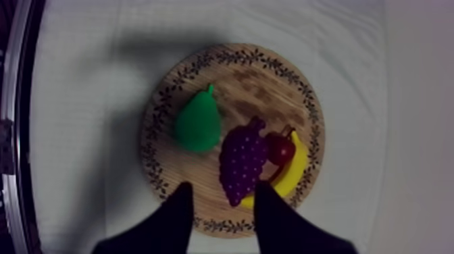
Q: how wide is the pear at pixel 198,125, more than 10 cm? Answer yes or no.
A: No
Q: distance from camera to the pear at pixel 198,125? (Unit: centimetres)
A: 33.6
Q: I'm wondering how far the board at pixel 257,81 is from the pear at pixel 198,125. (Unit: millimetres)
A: 127
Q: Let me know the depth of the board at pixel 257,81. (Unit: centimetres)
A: 40.5
